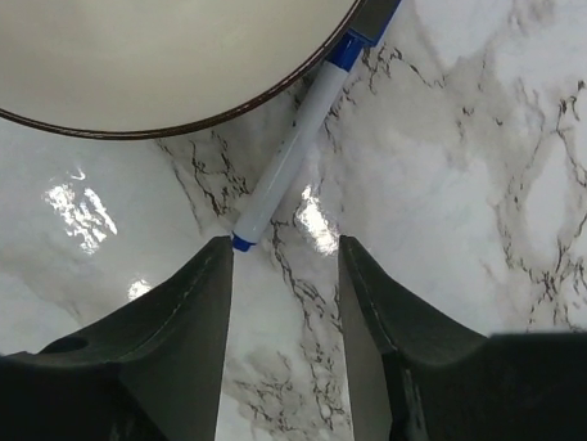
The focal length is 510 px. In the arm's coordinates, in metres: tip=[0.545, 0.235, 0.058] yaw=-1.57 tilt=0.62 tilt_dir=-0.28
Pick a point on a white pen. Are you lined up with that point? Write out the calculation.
White pen: at (296, 154)
Spot straight below the gripper: (272, 216)
Offset right in the picture ≈ 0.009 m
Offset up in the picture ≈ 0.020 m
Picture right, in the arm's axes = (cos(yaw), sin(yaw)) = (cos(-1.57), sin(-1.57)) = (0.001, -1.000)
Picture up, in the arm's axes = (-sin(yaw), cos(yaw)) = (1.000, 0.001)
Move = offset right * picture right + offset up * picture up = 0.009 * (0.001, -1.000) + 0.020 * (1.000, 0.001) = (0.020, -0.009) m
Target = tip + move = (0.545, 0.235) + (0.020, -0.009) = (0.565, 0.226) m
Length of the move = sqrt(0.020^2 + (-0.009)^2) = 0.022 m
Lined up (within 0.02 m)? 0.022 >= 0.02, so no
